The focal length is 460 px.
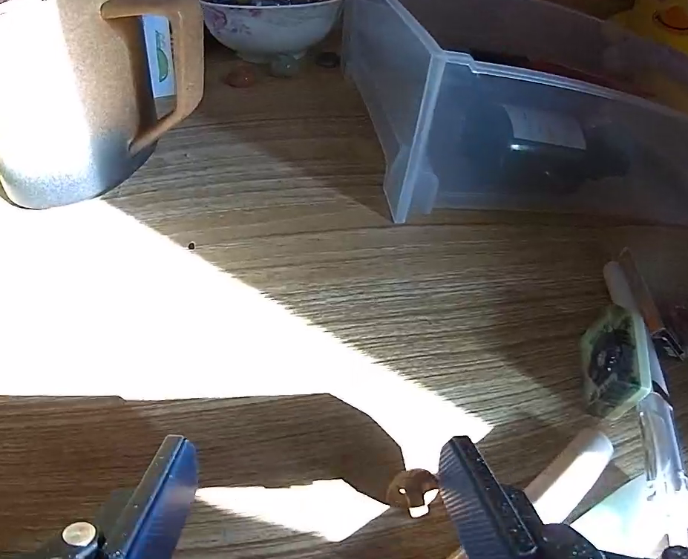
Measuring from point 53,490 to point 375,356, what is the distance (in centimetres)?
11.4

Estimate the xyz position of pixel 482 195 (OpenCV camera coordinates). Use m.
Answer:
(0.061, -0.038, 0.194)

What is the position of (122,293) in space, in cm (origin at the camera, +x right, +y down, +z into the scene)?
(-8.3, 0.4, 15.7)

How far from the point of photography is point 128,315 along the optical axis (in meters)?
0.151

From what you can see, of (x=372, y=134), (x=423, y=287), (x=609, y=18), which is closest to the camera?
(x=423, y=287)

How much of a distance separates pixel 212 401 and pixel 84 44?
13.8 cm

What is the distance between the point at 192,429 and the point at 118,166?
0.414 ft

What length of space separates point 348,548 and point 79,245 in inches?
6.21

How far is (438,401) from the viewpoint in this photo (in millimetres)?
142

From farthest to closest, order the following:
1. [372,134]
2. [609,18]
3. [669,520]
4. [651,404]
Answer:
[609,18], [372,134], [651,404], [669,520]

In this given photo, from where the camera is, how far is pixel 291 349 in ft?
0.488

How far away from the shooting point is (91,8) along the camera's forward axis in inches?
4.97

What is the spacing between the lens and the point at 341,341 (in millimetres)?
153

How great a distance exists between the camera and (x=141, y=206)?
0.617 feet

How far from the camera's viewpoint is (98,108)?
0.157 metres

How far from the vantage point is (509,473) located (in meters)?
0.127

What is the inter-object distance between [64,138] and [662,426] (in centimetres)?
24.7

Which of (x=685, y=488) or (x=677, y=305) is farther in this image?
(x=677, y=305)

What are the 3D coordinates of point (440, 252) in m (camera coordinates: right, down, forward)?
(0.040, -0.011, 0.185)

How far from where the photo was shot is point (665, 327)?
16.2 centimetres

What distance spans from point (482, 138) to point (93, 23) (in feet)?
0.505

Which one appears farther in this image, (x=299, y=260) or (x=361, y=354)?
(x=299, y=260)

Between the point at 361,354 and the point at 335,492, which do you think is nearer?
the point at 335,492
